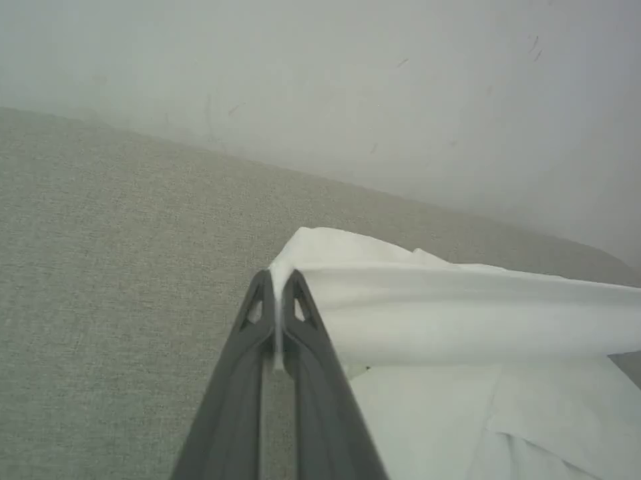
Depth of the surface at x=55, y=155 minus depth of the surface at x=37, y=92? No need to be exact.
-6 in
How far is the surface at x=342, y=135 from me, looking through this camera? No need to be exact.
21 in
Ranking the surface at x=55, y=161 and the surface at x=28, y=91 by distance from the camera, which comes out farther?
the surface at x=28, y=91
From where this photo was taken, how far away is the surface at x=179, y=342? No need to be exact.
8 in
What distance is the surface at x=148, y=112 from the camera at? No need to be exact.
18 in
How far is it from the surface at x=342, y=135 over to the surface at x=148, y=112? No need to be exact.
12 in
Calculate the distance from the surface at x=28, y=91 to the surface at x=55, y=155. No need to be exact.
10 in
